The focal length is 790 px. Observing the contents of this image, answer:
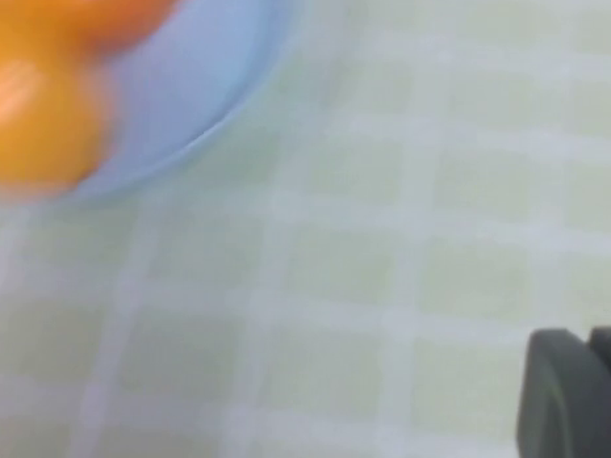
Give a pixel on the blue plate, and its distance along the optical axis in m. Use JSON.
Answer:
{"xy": [210, 58], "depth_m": 0.368}

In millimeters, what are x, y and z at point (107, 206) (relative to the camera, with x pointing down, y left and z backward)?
(-9, 82, -329)

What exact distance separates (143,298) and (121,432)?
0.175 feet

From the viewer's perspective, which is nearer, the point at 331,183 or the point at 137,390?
the point at 137,390

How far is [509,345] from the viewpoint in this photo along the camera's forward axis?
1.004ft

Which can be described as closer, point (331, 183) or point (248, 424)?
point (248, 424)

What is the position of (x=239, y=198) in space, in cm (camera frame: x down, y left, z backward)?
(-1.3, 2.8, -33.6)

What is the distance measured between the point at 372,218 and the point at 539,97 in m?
0.10

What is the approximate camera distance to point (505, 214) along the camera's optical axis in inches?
13.29

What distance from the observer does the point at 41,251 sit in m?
0.32

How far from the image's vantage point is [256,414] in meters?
0.29

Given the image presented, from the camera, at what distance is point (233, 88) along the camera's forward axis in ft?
1.17

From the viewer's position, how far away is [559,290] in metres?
0.32

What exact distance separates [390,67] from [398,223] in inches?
3.41

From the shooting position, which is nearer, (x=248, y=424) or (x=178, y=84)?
(x=248, y=424)

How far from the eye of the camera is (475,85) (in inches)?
14.73

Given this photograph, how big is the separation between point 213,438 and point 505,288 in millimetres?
129

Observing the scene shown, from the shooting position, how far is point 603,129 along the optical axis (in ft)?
1.20
